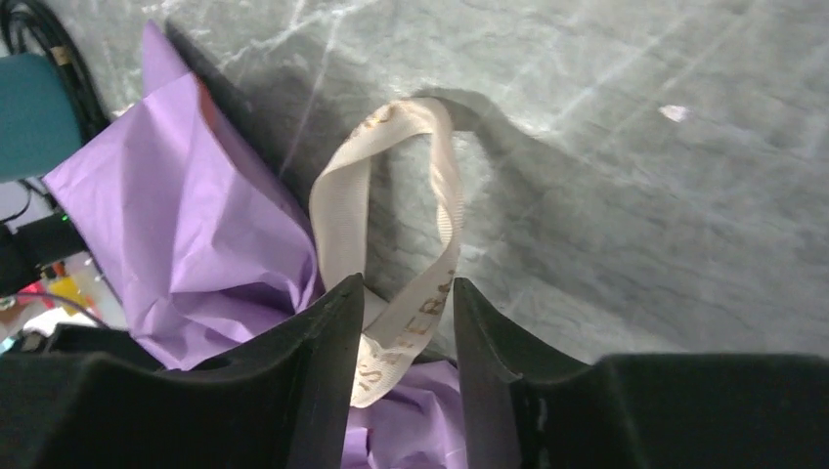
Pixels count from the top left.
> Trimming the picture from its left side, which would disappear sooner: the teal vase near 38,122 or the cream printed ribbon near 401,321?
the teal vase
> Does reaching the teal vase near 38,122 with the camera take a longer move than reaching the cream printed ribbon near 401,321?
yes
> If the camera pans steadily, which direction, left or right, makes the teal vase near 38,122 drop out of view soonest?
right
